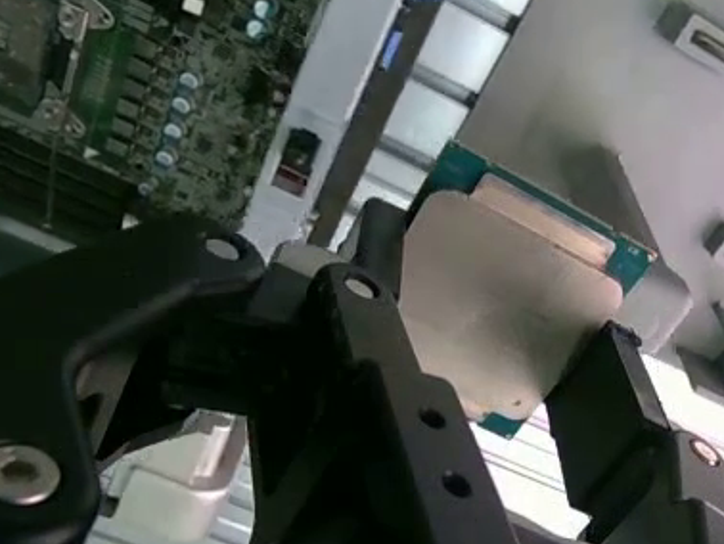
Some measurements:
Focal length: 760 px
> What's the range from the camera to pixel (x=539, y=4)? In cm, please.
Roughly 34.8 cm.
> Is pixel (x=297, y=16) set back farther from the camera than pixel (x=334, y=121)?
Yes.
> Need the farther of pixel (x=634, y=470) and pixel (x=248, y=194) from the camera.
Pixel (x=248, y=194).
